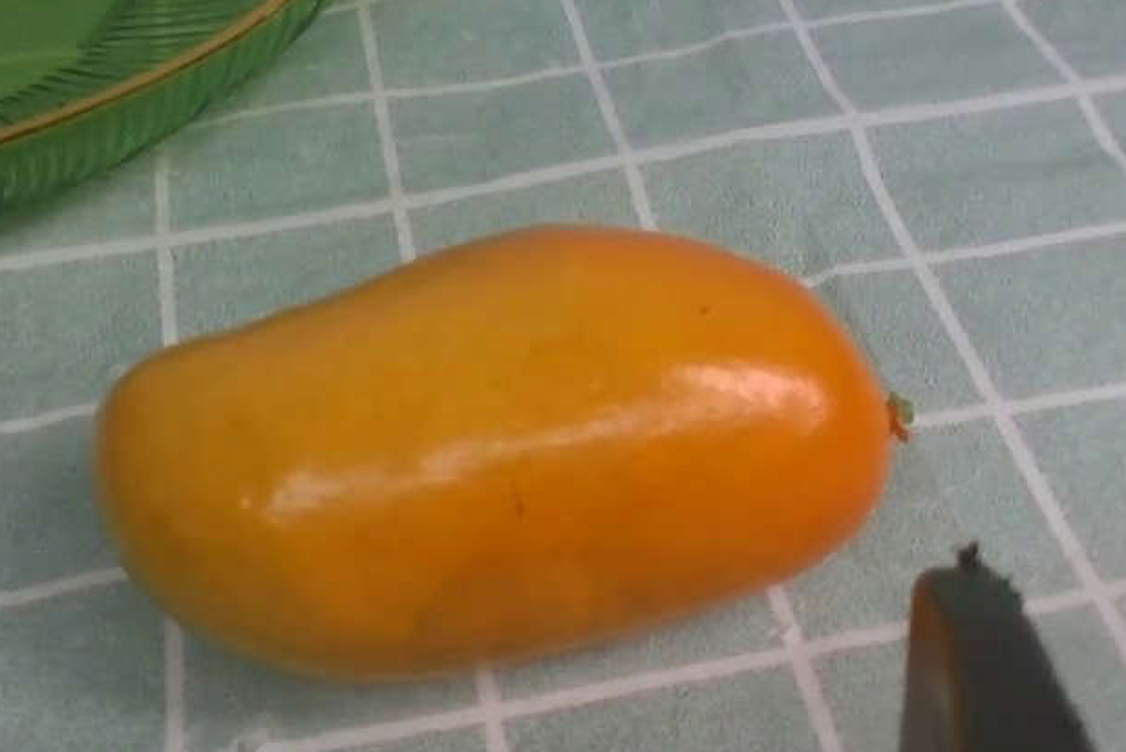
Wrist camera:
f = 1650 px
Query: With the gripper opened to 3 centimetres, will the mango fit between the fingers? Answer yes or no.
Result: no
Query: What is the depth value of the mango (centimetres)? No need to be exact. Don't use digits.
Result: twenty-three centimetres
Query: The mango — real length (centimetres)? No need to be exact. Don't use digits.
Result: eleven centimetres
